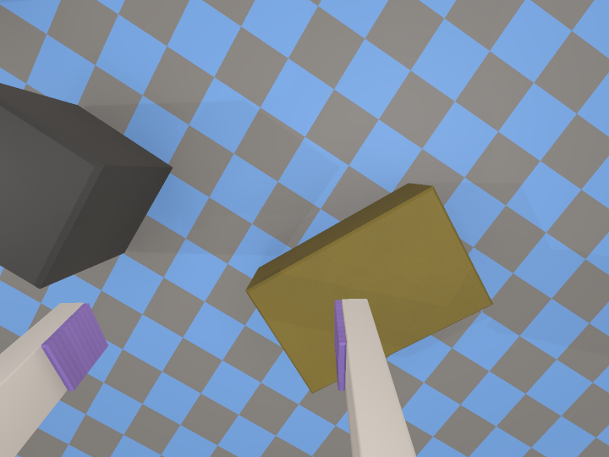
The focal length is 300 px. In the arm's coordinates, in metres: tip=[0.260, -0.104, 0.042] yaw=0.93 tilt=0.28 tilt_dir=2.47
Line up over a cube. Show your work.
Cube: pixel (68, 187)
Where the gripper would land: (254, 263)
Error right in the image: about -0.045 m
Error up in the image: about 0.040 m
Image right, in the arm's axes = (cos(yaw), sin(yaw)) = (cos(0.93), sin(0.93)) = (0.598, 0.802)
Image up, in the arm's axes = (-sin(yaw), cos(yaw)) = (-0.802, 0.598)
Move = error right * image right + error up * image up = -0.045 * (0.598, 0.802) + 0.040 * (-0.802, 0.598) = (-0.059, -0.012) m
Goal = tip + move = (0.260, -0.104) + (-0.059, -0.012) = (0.201, -0.116) m
Length of the move = sqrt((-0.059)^2 + (-0.012)^2) = 0.060 m
Already lined up (within 0.02 m)? 0.060 >= 0.02, so no
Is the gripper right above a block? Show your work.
Block: pixel (377, 266)
Where the gripper would land: (254, 263)
Error right in the image: about 0.052 m
Error up in the image: about 0.007 m
Image right, in the arm's axes = (cos(yaw), sin(yaw)) = (cos(0.93), sin(0.93)) = (0.598, 0.802)
Image up, in the arm's axes = (-sin(yaw), cos(yaw)) = (-0.802, 0.598)
Move = error right * image right + error up * image up = 0.052 * (0.598, 0.802) + 0.007 * (-0.802, 0.598) = (0.025, 0.046) m
Goal = tip + move = (0.260, -0.104) + (0.025, 0.046) = (0.285, -0.058) m
Length of the move = sqrt(0.025^2 + 0.046^2) = 0.052 m
Lined up (within 0.02 m)? 0.052 >= 0.02, so no
